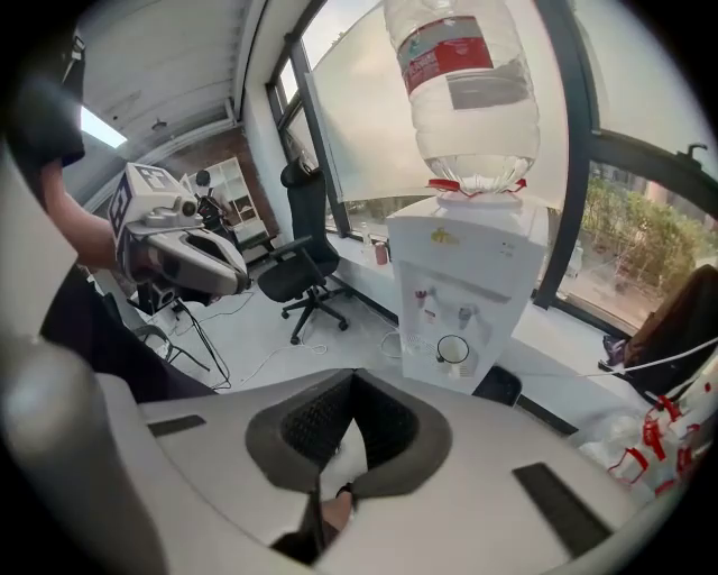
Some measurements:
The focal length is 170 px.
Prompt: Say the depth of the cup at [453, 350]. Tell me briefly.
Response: 16.7 inches.

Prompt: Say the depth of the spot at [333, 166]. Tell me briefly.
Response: 55.2 inches.

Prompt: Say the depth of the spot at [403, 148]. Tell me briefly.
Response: 33.3 inches.

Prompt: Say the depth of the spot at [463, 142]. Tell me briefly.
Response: 7.7 inches.

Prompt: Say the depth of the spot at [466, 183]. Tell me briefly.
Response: 9.7 inches.

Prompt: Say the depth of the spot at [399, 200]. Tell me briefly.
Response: 43.3 inches.

